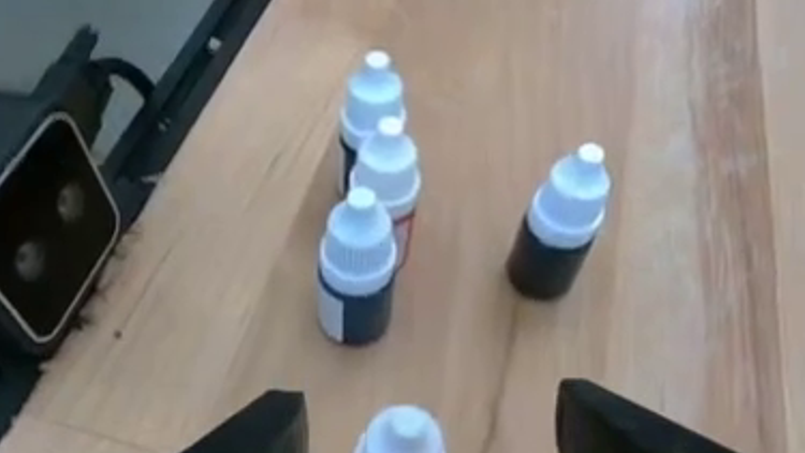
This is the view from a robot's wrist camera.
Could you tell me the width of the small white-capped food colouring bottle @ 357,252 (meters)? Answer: 0.017 m
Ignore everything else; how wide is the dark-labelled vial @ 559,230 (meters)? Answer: 0.017 m
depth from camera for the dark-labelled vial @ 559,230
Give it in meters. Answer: 0.172 m
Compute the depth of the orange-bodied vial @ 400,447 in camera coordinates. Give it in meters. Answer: 0.122 m
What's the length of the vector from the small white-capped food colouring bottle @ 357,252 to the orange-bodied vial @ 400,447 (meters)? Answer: 0.049 m
